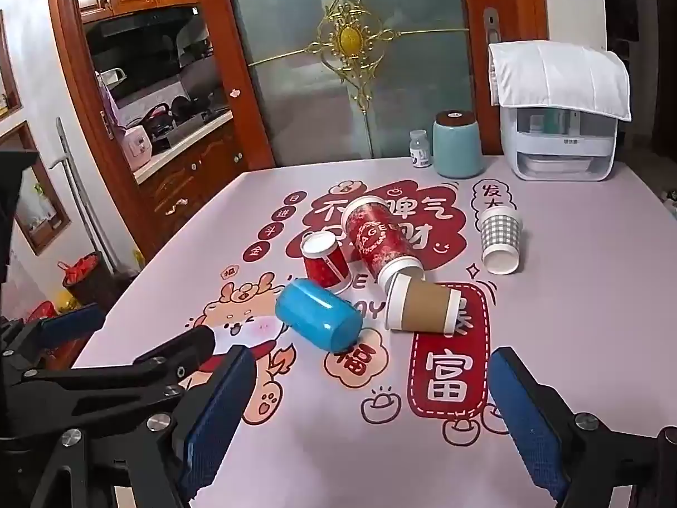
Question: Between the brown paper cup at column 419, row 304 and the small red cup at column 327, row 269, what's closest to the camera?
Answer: It's the brown paper cup.

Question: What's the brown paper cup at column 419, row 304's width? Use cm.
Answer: 8.5 cm or so.

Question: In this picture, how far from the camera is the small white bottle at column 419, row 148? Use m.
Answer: Depth: 0.782 m.

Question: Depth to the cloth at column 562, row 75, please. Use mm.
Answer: Maybe 511 mm.

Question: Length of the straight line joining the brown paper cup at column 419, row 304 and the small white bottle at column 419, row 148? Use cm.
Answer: My estimate is 50.6 cm.

